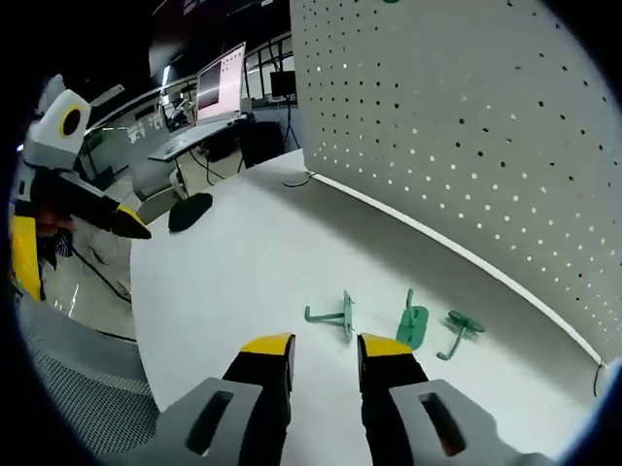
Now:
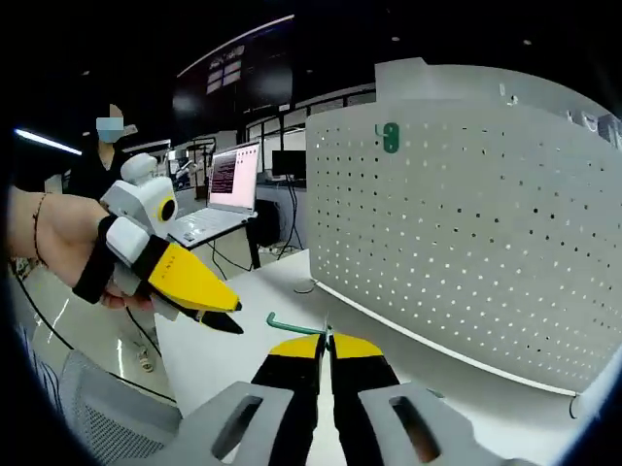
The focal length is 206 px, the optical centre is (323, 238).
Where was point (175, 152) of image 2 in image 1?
[168, 97]
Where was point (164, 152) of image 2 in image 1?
[157, 100]
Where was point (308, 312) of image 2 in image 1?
[299, 205]
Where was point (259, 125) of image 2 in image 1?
[255, 54]
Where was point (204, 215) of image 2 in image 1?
[191, 131]
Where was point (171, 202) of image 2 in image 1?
moved
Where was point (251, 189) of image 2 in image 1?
[238, 92]
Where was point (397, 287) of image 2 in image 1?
[414, 163]
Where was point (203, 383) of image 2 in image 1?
[164, 307]
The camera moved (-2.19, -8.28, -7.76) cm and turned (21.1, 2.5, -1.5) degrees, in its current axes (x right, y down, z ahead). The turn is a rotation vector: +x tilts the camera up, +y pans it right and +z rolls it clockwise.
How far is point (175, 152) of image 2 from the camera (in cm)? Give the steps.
Same point in image 1: (168, 97)
Lens distortion: too large to triangulate
Depth ≈ 411.2 cm
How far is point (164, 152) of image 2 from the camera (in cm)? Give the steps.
Same point in image 1: (157, 100)
Lens distortion: too large to triangulate
Depth ≈ 405.2 cm
